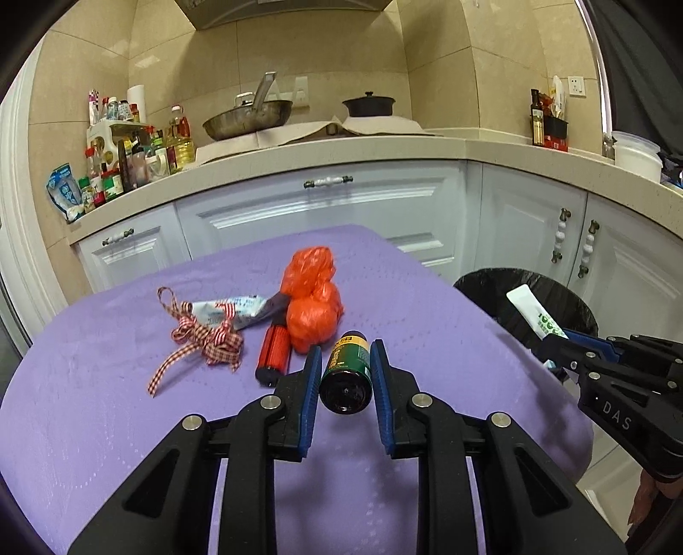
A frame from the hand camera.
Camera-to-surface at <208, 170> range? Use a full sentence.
The estimated depth of the surface at <208, 170> from the camera is 50.3 cm.
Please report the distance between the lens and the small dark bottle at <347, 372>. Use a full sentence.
The estimated depth of the small dark bottle at <347, 372> from the camera is 9.9 cm.
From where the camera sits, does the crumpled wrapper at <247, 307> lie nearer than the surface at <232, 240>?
yep
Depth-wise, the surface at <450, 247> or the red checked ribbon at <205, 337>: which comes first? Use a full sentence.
Between the surface at <450, 247> and the red checked ribbon at <205, 337>, the one more in the foreground is the red checked ribbon at <205, 337>.
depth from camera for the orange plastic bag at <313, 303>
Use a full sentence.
Looking through the camera, the orange plastic bag at <313, 303> is about 21.0 cm away.
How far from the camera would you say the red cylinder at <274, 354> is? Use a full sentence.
The red cylinder at <274, 354> is at a depth of 19.1 cm.
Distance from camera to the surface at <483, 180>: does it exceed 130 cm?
nope
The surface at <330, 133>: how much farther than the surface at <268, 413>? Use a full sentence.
The surface at <330, 133> is farther from the camera than the surface at <268, 413> by 52.1 cm.
